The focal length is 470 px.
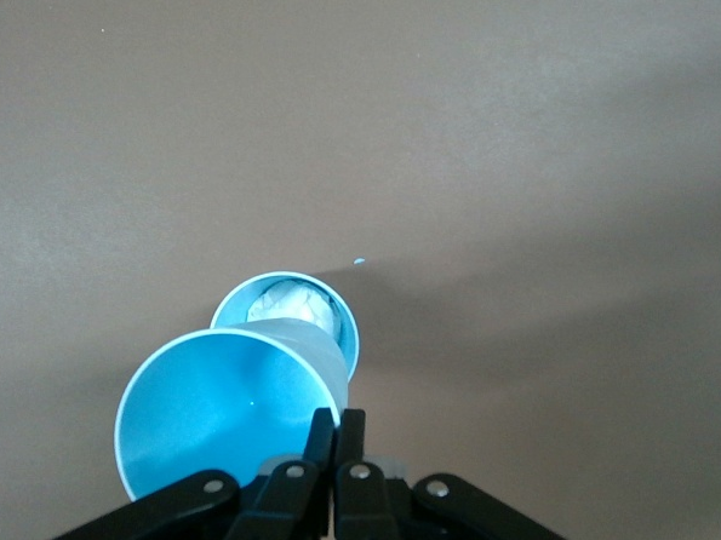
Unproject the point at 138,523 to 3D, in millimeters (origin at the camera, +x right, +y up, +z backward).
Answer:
(-46, -53, -97)

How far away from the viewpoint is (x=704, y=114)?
32.4cm

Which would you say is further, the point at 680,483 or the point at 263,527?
the point at 680,483

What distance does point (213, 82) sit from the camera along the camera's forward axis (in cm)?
30.7

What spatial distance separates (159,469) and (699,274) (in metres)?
0.363

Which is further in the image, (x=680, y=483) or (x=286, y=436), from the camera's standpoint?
(x=680, y=483)

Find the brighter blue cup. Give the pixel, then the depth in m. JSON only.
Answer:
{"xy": [225, 405], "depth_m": 0.194}

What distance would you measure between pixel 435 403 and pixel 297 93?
0.758ft

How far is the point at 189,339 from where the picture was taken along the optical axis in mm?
158

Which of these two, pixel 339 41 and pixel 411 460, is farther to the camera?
pixel 411 460

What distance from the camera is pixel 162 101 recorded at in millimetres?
307

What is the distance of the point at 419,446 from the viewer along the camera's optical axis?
33.1cm

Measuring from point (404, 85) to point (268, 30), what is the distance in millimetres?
95

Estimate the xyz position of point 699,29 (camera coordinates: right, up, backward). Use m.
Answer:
(0.234, 0.166, -0.319)

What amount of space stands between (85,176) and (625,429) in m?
0.415

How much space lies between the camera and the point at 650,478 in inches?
13.39

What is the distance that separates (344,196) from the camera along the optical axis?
316mm

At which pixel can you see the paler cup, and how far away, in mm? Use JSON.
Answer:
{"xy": [295, 305], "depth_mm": 295}

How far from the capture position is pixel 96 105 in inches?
12.02
